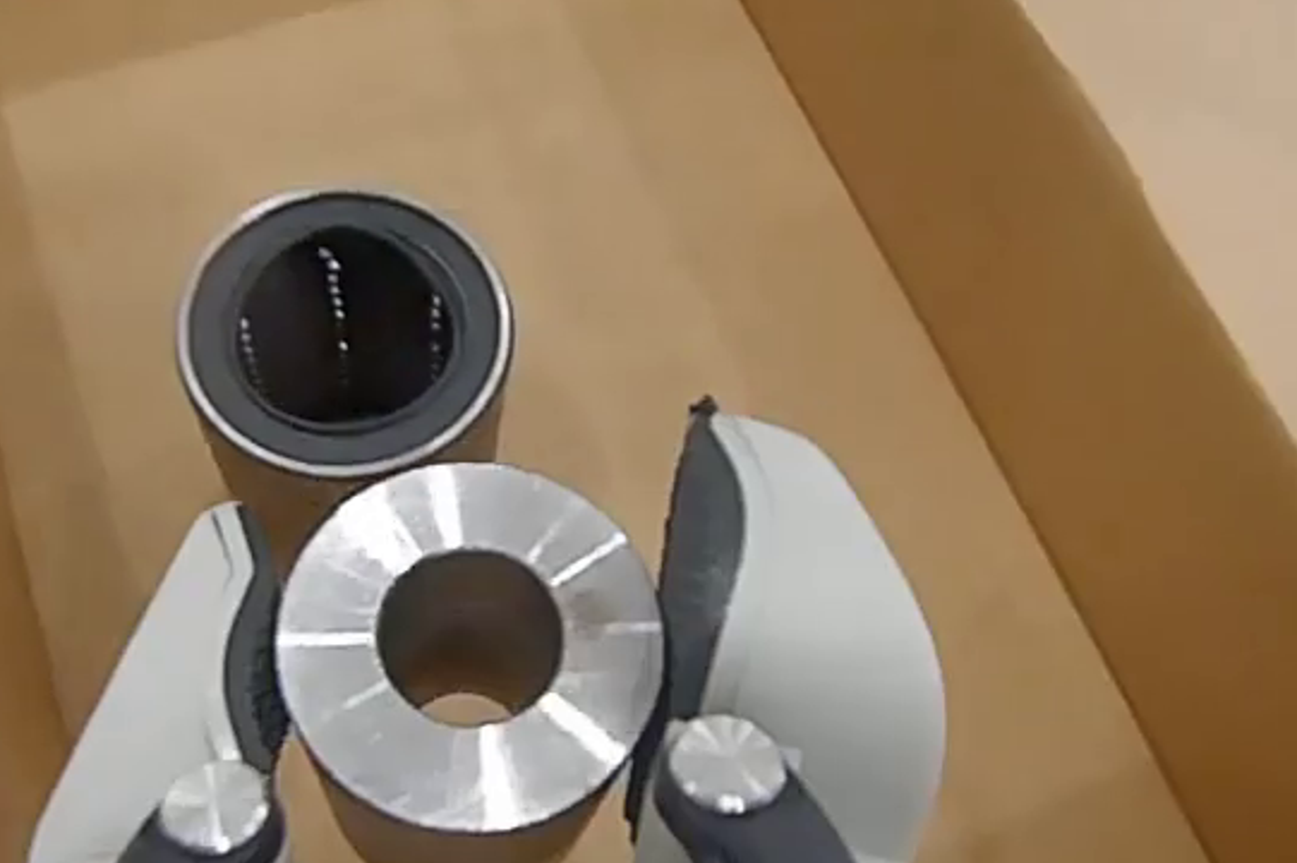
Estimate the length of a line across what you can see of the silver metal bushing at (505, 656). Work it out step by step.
Real size ~ 3.6 cm
Edges: (309, 758), (648, 584)
Size in the image = sqrt((648 - 309)**2 + (758 - 584)**2) = 381 px
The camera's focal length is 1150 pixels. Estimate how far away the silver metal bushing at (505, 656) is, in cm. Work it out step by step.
Depth = focal length * real size / size in the image = 1150 * 3.6 / 381 = 10.9 cm
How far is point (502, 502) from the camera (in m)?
0.12
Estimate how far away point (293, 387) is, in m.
0.19
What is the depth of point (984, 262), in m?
0.23
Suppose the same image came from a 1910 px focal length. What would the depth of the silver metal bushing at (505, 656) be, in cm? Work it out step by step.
Depth = focal length * real size / size in the image = 1910 * 3.6 / 381 = 18.0 cm
